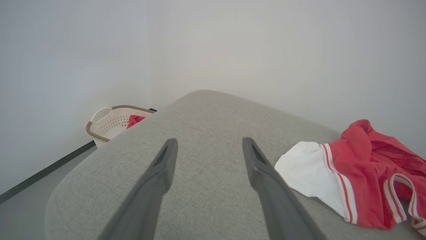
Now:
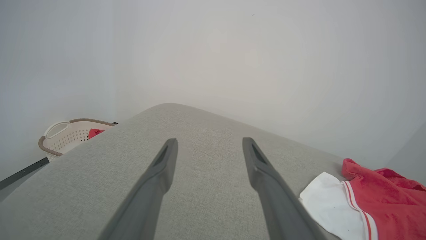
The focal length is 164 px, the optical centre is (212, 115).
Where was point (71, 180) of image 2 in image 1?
[116, 168]
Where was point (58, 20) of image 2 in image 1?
[96, 10]
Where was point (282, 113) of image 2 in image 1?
[329, 101]
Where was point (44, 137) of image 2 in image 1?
[90, 123]
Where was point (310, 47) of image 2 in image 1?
[369, 21]
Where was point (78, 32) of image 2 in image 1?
[115, 20]
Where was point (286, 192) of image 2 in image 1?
on the gripper
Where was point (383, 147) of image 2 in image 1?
out of view
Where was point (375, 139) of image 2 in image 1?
out of view
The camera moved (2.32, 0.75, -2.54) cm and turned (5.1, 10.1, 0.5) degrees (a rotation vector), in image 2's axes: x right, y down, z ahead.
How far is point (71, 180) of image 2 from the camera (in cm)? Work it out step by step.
Match in image 1: (116, 168)
Lens distortion: too large to triangulate
Depth ~ 24.5 cm
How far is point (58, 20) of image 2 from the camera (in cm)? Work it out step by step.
Match in image 1: (96, 10)
Lens distortion: too large to triangulate
Depth ~ 51.1 cm
